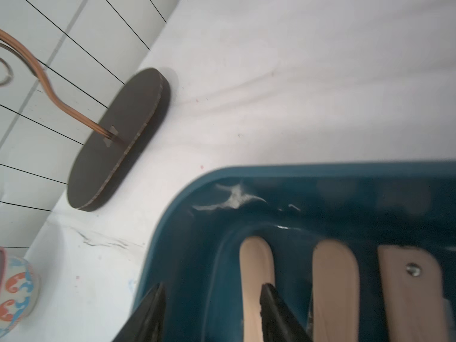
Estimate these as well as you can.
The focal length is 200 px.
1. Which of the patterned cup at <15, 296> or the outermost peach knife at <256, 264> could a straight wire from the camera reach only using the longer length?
the patterned cup
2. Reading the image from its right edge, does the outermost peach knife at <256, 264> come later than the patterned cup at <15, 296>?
no
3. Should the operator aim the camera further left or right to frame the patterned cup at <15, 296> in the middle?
left
